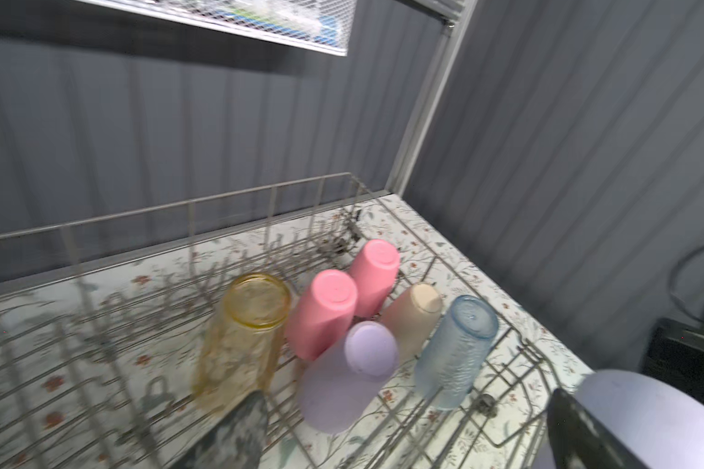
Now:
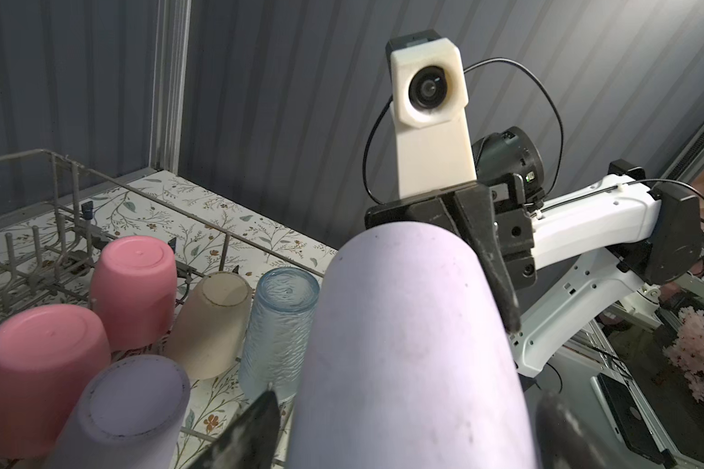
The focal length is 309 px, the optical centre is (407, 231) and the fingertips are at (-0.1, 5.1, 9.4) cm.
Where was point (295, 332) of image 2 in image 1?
[470, 354]
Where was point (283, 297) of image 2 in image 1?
[467, 321]
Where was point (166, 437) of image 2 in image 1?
[378, 386]
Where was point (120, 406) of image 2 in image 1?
[362, 351]
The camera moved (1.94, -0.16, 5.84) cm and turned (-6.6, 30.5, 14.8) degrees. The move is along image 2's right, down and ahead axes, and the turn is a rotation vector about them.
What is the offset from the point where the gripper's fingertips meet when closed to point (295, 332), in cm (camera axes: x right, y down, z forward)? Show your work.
Match in image 1: (470, 354)
Lens distortion: small
Without the rotation = (470, 354) rotated by (6.6, -30.5, -14.8) degrees = (328, 317)
Disparity in x = 328 − 295 = 33 px
Pixels from centre = 328 − 407 = -79 px
Depth = (focal length × move right − pixels from centre × move ahead) / disparity = (309 × 1.94 − (-79) × 5.84) / 33 = (599.46 − (-461.36)) / 33 = 1060.82 / 33 = 32.1 cm
Right of the camera ≈ -11.6 cm
Down from the camera ≈ 9.9 cm
Offset = (right, down, depth) − fingertips = (-11.6, 9.9, 32.1) − (-0.1, 5.1, 9.4) = (-11.5, 4.8, 22.7) cm
Would the fingertips close on that exact spot? no
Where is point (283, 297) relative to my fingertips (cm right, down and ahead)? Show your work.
Match in image 1: (467, 321)
Lens distortion: small
Without the rotation = (467, 321) rotated by (6.6, -30.5, -14.8) degrees = (317, 288)
Disparity in x = 317 − 283 = 34 px
Pixels from centre = 317 − 407 = -90 px
Depth = (focal length × move right − pixels from centre × move ahead) / disparity = (309 × 1.94 − (-90) × 5.84) / 34 = (599.46 − (-525.6)) / 34 = 1125.06 / 34 = 33.1 cm
Right of the camera ≈ -13.3 cm
Down from the camera ≈ 6.6 cm
Offset = (right, down, depth) − fingertips = (-13.3, 6.6, 33.1) − (-0.1, 5.1, 9.4) = (-13.2, 1.5, 23.7) cm
Would the fingertips close on that exact spot? no
